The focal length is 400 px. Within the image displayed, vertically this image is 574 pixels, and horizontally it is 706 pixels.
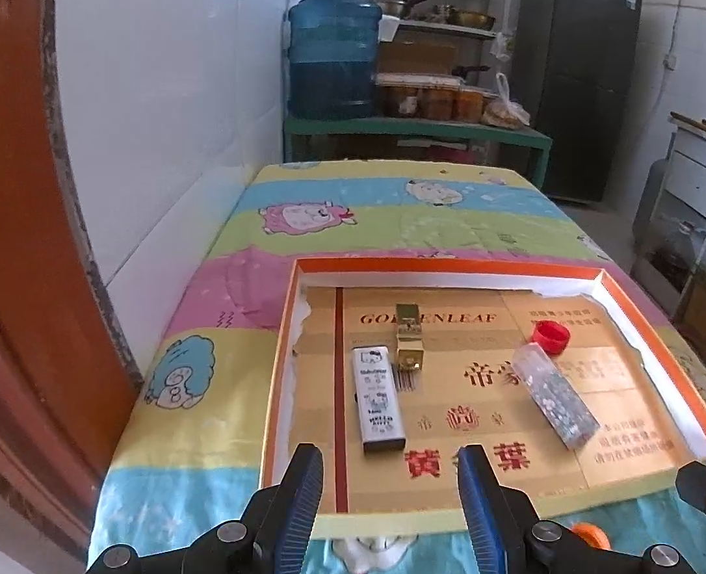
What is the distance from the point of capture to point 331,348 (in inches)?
11.46

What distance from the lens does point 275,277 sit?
1.231 feet

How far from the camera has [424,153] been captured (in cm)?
178.5

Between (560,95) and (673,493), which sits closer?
(673,493)

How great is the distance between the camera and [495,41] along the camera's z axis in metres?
1.822

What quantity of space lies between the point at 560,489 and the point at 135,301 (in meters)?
0.320

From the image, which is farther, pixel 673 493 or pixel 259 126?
pixel 259 126

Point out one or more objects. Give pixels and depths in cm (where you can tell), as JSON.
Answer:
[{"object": "orange-rimmed shallow box", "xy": [653, 335], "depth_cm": 26.5}, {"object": "gold box", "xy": [409, 337], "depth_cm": 27.1}, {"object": "white Hello Kitty box", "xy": [378, 398], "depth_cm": 23.5}, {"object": "blue water jug", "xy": [332, 58]}, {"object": "clear glitter tube", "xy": [552, 396]}, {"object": "red cap", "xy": [550, 337], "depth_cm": 29.5}]

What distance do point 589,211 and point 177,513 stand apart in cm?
250.0

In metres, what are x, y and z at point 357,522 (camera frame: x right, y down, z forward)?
(0.000, 0.105, 0.158)

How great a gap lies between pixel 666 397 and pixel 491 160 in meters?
2.416

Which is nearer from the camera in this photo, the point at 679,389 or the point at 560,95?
the point at 679,389

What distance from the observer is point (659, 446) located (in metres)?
0.206

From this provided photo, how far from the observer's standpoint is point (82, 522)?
0.227 metres

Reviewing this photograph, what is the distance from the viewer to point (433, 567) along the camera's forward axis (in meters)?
0.158

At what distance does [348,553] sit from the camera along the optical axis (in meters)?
0.167

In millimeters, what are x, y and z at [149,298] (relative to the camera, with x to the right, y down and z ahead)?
(-167, 4, 301)

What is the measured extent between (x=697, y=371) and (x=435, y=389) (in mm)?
269
